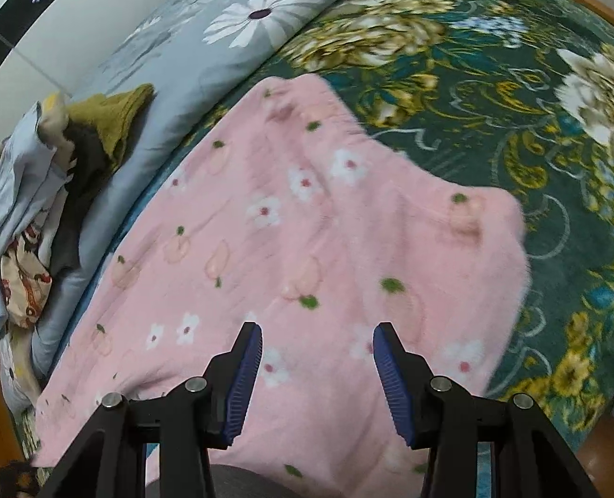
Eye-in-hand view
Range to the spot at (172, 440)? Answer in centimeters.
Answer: 5.4 cm
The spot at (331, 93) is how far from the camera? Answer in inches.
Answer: 9.8 in
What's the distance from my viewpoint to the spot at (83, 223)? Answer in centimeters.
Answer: 36.1 cm
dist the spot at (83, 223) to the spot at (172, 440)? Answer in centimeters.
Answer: 45.5 cm
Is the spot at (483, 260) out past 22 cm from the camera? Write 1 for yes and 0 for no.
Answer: 0
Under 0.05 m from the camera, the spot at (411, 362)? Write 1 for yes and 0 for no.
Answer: 0
